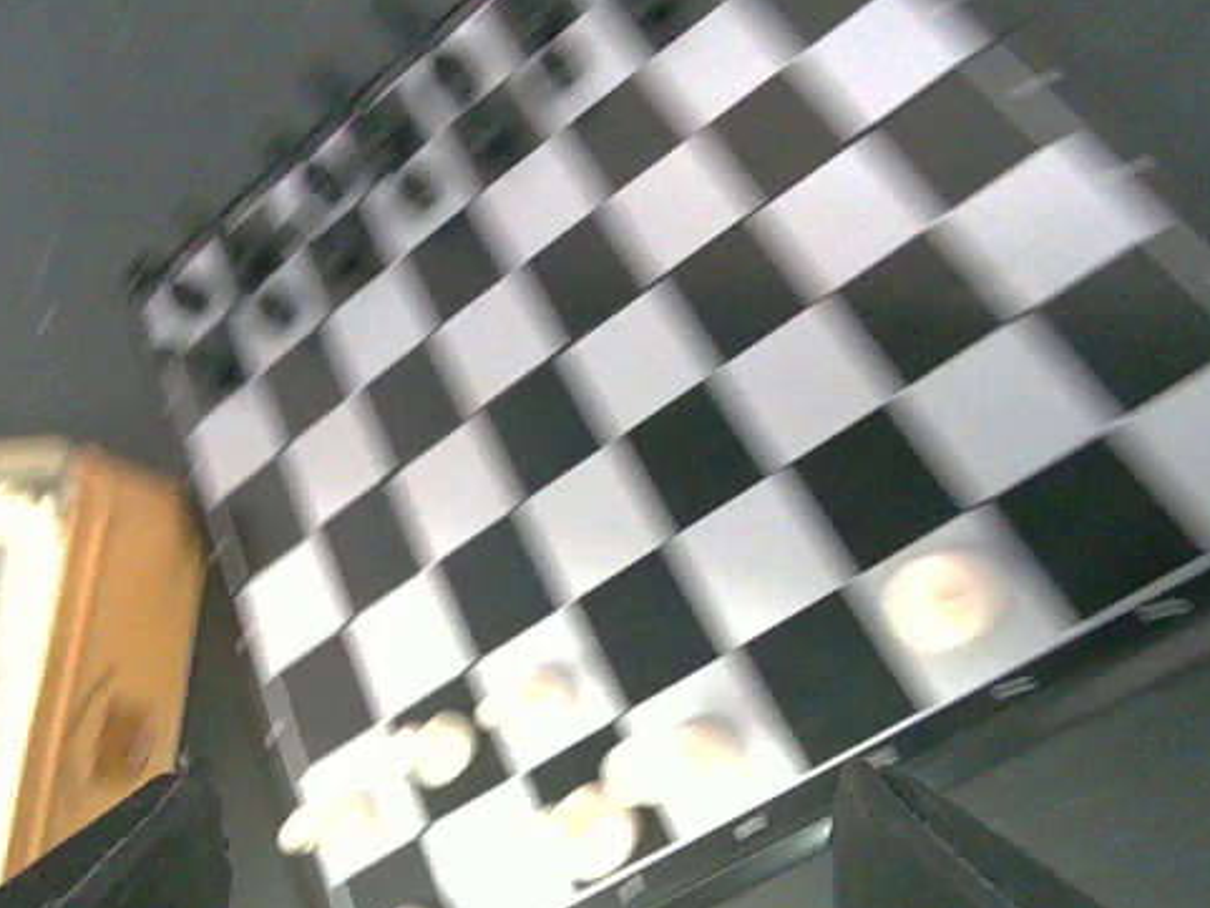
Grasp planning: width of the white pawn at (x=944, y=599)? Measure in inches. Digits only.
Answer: 1.0
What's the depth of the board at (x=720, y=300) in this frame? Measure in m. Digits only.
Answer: 0.257
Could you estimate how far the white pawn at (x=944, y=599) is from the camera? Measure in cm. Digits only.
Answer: 21.0
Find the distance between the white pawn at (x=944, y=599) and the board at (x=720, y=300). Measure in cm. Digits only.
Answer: 9.4
